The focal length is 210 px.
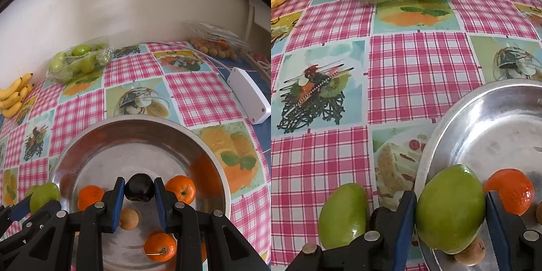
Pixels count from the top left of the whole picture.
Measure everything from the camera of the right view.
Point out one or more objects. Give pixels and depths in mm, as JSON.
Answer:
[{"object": "steel bowl", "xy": [518, 99], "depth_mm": 181}, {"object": "smooth green mango", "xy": [450, 209], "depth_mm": 97}, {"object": "checked tablecloth", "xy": [312, 154], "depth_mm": 182}]

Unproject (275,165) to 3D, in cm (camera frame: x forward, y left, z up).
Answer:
(17.8, 13.2, -2.7)

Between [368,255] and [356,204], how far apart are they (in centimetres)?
7.8

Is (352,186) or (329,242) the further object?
(352,186)

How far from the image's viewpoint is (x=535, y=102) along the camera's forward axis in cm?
18.2

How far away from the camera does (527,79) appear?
0.574 ft

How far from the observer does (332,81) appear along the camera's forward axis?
21.4cm

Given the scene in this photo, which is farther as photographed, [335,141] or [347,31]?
[347,31]

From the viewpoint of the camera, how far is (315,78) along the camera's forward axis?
0.217 meters

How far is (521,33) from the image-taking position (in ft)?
0.822

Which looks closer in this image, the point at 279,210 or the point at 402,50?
the point at 279,210

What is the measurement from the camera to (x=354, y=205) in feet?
0.458

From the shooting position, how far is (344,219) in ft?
0.432

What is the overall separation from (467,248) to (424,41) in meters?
0.223

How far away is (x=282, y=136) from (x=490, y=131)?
0.206 m

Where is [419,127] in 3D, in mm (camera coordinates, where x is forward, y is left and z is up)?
(190, -12, 7)

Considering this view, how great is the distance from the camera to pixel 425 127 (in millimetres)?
190

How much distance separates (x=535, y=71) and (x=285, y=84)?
307mm
